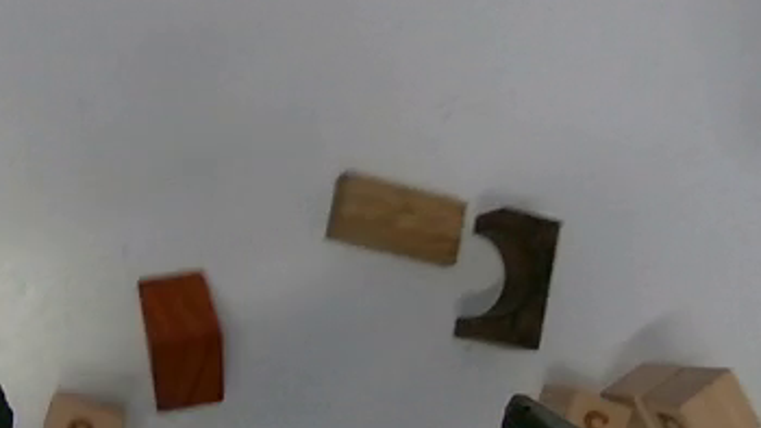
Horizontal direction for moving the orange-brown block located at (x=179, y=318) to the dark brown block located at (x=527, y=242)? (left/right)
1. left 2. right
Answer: 2.
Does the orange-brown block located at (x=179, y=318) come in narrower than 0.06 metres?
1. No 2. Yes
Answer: 2.
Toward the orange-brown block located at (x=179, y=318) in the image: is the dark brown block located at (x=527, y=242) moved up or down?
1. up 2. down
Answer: 2.
